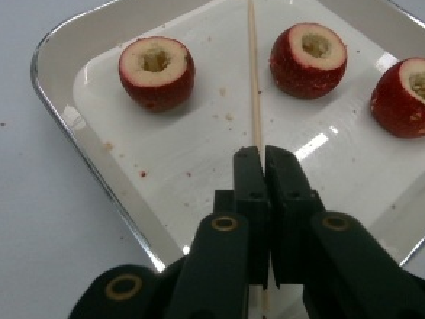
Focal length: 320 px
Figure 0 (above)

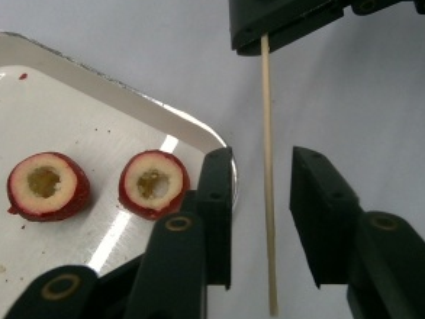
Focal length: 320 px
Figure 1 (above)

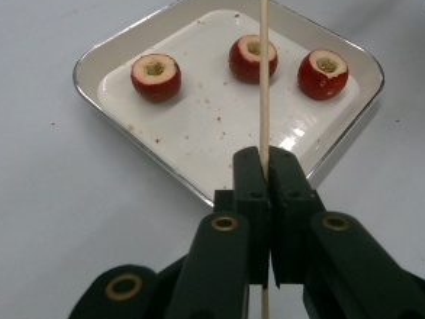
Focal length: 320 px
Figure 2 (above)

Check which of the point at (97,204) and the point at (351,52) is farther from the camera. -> The point at (351,52) is farther.
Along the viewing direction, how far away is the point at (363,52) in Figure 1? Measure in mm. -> Maybe 182 mm.
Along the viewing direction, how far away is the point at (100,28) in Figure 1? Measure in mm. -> Its depth is about 177 mm.
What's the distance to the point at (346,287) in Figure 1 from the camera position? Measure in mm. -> Looks like 150 mm.
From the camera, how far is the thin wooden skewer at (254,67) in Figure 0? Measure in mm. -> The camera is 143 mm from the thin wooden skewer at (254,67) in Figure 0.
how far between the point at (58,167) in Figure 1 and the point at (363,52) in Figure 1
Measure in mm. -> Close to 175 mm.
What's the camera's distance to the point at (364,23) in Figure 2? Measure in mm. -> Its depth is about 248 mm.
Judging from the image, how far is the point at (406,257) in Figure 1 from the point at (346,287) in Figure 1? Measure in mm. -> About 109 mm, straight-line.
